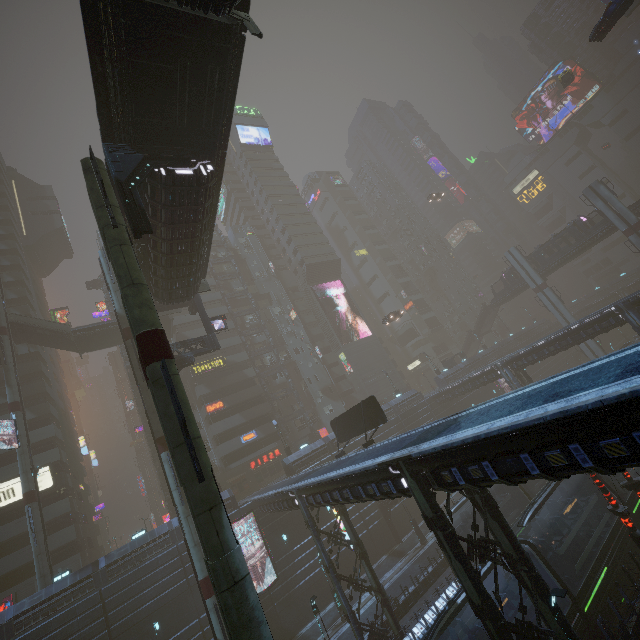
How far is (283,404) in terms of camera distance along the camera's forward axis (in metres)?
54.8

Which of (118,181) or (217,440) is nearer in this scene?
(118,181)

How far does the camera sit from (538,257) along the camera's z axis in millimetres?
55094

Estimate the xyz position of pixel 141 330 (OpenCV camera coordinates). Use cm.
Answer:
(-552, 32, 990)

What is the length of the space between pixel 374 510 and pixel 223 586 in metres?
35.3

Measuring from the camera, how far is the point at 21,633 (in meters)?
23.8

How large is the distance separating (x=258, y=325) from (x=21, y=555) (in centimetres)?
4002

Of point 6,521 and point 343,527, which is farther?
point 6,521

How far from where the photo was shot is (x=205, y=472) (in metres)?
8.67

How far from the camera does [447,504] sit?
12.4m

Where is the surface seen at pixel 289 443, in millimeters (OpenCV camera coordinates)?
(-4599, 18621, 48250)

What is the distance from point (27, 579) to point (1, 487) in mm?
9730

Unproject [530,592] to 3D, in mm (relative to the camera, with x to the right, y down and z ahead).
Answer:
(8207, 10625, 12477)

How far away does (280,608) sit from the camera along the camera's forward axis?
98.3 feet

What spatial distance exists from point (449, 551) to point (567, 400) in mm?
8087

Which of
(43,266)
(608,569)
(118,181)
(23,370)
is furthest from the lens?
(43,266)

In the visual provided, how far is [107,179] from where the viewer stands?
12344 millimetres

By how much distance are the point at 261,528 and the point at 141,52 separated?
37.4 metres

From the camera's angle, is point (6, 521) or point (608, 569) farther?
point (6, 521)

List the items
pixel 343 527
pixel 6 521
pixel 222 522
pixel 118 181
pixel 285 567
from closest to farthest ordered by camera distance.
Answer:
pixel 222 522 → pixel 118 181 → pixel 343 527 → pixel 285 567 → pixel 6 521

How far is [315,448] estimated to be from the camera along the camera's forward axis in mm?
39312

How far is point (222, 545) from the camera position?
26.3 ft

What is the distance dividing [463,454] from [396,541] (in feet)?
113
